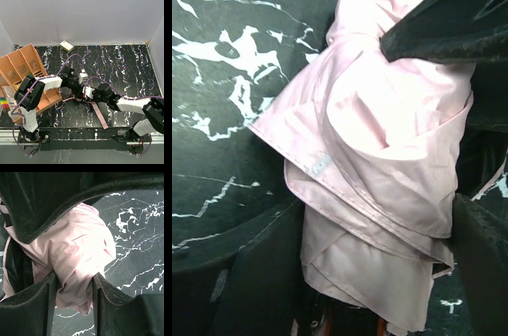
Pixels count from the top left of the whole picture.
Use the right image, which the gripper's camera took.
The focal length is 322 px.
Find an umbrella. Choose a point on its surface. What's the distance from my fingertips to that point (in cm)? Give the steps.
Where the fingertips would meet: at (379, 199), depth ≈ 14.9 cm
Umbrella: at (379, 128), depth ≈ 10.2 cm
Forward = object depth − fingertip depth = 10.2 − 14.9 = -4.7 cm
Right of the fingertips ≈ 0.1 cm
Down from the fingertips ≈ -2.8 cm
Distance = √(forward² + right² + down²) = √((-4.7)² + 0.1² + (-2.8)²) = 5.5 cm
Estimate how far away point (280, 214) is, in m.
0.116
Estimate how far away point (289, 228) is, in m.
0.121
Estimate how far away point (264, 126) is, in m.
0.114
